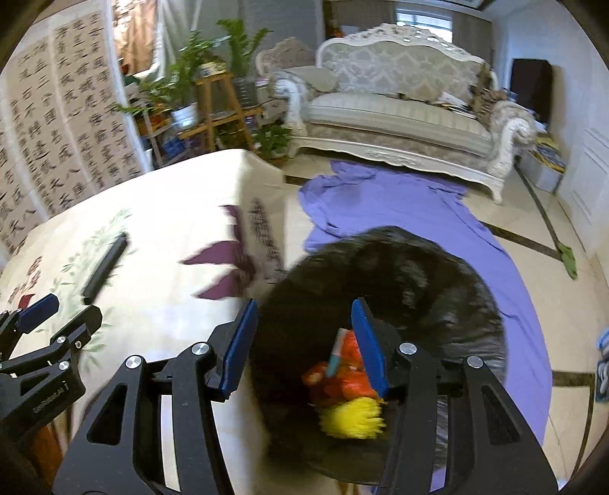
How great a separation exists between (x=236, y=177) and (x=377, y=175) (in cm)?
133.3

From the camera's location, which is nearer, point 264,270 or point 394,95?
point 264,270

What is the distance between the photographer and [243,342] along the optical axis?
0.086 meters

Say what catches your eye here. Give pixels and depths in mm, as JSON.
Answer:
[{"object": "orange wrapper", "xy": [355, 384], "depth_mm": 246}, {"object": "bench", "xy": [160, 304], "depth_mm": 156}, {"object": "purple sheet", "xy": [400, 205], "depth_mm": 1215}, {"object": "black bag", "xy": [418, 274], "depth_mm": 278}]

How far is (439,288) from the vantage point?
264 mm

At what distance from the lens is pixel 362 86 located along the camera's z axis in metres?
1.637

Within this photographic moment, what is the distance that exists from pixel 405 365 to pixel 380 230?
0.229 meters

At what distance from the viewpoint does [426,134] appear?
3.873 ft

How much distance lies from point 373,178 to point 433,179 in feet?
1.374

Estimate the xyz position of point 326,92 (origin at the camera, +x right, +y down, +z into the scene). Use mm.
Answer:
(162, -1197, 1550)

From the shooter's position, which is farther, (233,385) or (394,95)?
(394,95)

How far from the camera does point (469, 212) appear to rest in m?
1.133

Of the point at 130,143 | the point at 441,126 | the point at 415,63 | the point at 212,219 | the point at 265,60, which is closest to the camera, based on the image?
the point at 212,219

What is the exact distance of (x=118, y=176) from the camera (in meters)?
0.889

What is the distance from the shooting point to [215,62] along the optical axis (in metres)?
0.970

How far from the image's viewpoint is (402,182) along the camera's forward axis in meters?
1.361

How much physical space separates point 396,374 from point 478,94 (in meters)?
2.022

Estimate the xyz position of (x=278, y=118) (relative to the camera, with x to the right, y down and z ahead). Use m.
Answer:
(-0.317, -1.521, 2.513)
